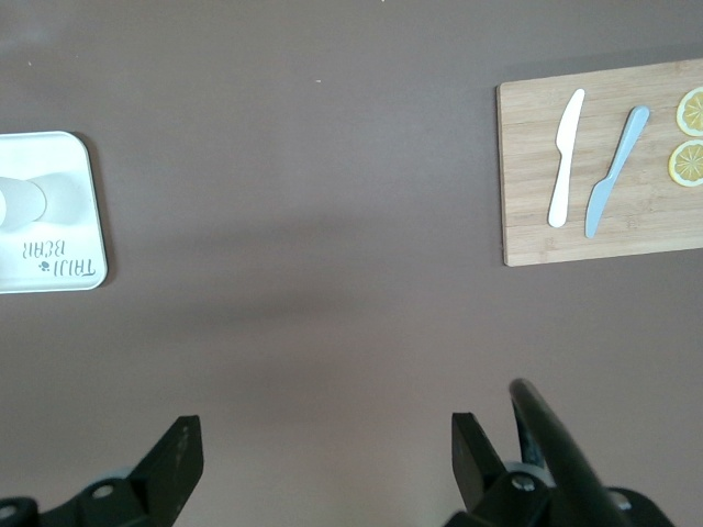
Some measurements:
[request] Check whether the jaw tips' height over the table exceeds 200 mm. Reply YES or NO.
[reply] YES
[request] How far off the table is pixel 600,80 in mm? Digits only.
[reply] 16
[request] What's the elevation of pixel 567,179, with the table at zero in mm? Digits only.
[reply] 17
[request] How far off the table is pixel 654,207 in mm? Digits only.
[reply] 16
